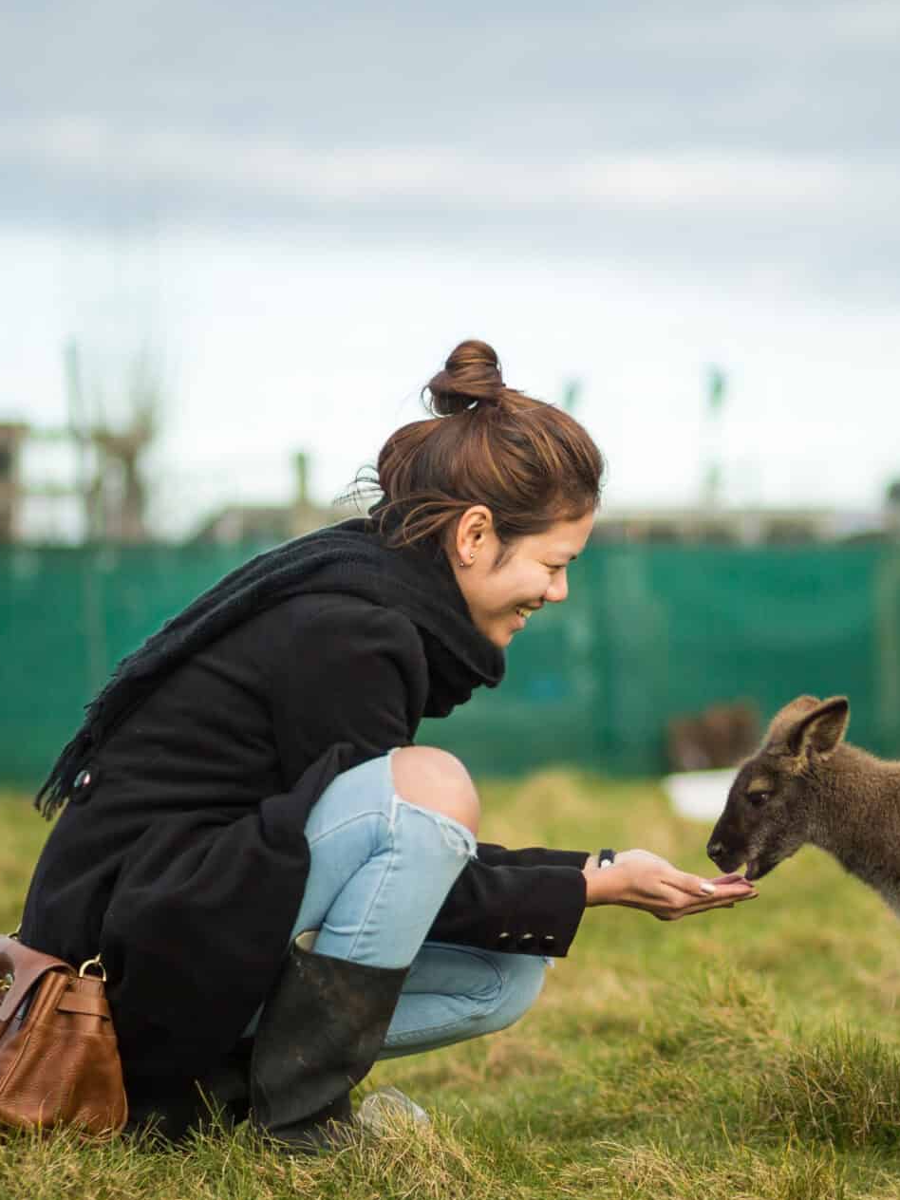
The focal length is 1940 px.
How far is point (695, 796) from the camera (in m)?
8.711
